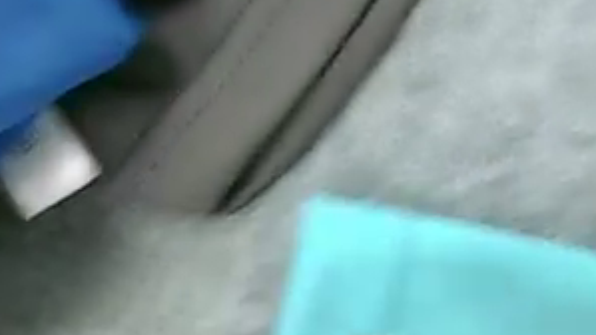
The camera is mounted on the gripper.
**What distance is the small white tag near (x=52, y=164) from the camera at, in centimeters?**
Around 15.1 centimeters

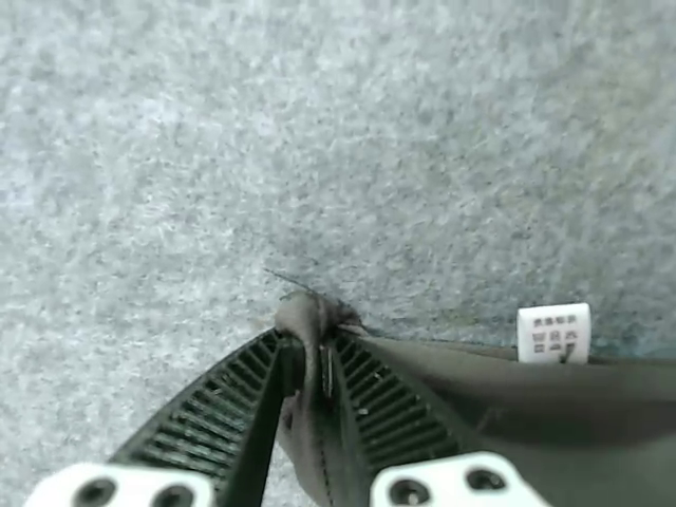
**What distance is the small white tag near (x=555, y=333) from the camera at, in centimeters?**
Around 11.3 centimeters

